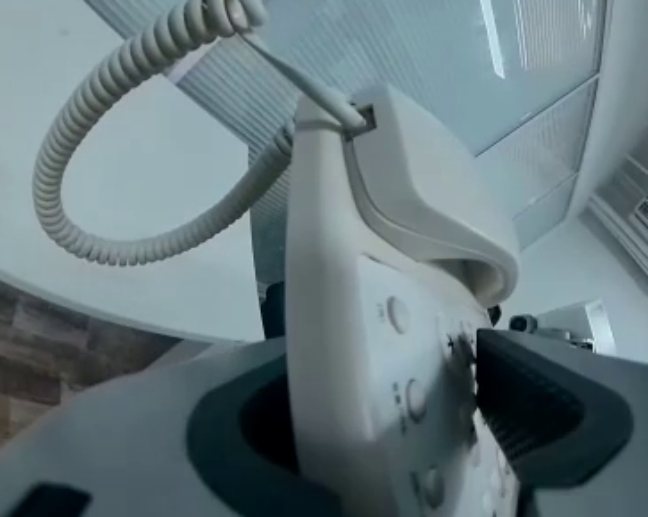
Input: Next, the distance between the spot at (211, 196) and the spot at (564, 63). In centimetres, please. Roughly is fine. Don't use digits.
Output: one hundred forty-six centimetres
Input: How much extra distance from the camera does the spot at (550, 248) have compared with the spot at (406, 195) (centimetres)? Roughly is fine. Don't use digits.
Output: two hundred thirty-four centimetres
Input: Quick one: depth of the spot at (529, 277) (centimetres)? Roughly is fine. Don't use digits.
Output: two hundred forty-eight centimetres
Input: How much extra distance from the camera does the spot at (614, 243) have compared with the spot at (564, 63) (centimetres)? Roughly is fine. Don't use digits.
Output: one hundred thirty-four centimetres
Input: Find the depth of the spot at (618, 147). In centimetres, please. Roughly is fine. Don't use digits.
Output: one hundred twenty-eight centimetres
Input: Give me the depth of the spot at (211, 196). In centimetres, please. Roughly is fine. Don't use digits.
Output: fifty-five centimetres
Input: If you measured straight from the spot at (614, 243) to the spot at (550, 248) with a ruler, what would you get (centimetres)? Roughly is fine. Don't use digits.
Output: ninety-one centimetres
